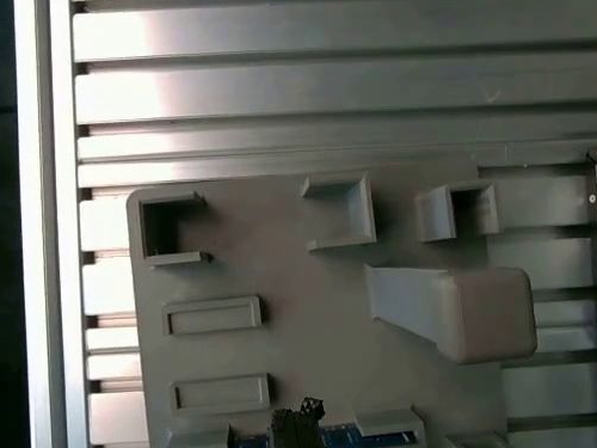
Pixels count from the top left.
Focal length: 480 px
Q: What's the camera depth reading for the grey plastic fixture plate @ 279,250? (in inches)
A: 11.3 inches, roughly.
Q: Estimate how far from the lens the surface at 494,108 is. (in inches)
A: Roughly 12.3 inches from the viewpoint.
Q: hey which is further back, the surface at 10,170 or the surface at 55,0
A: The surface at 10,170, by depth.
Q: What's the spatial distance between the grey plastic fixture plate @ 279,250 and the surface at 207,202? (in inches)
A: The distance is about 2.1 inches.
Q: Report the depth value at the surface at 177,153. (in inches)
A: Roughly 11.5 inches from the viewpoint.
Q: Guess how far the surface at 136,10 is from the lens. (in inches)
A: 11.7 inches from the camera.
